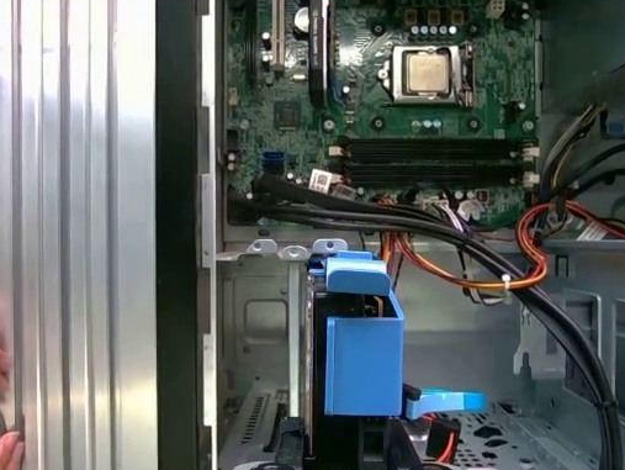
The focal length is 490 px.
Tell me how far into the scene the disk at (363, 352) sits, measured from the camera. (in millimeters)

119

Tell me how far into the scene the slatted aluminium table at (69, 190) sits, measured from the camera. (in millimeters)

400

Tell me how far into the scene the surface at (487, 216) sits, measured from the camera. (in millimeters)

382

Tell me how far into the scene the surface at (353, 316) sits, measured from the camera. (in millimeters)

125

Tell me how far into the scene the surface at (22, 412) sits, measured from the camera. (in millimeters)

404

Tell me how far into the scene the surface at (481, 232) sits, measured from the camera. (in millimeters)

381

